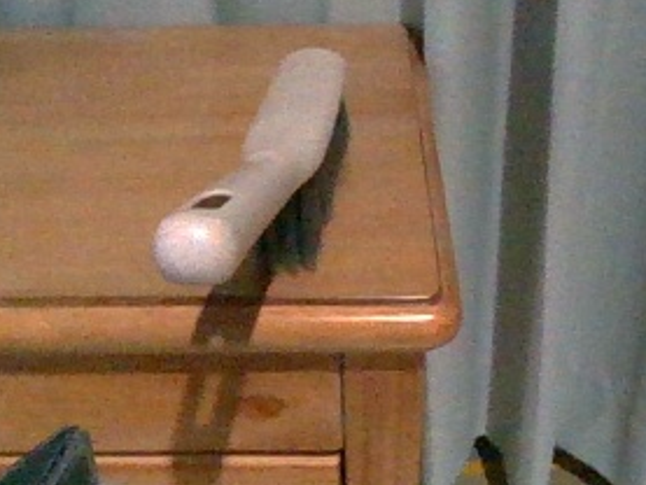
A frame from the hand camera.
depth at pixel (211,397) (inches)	17.6
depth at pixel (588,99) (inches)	28.7
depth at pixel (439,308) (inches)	16.4
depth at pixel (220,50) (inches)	27.0
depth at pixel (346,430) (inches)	17.8
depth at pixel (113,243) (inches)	18.0
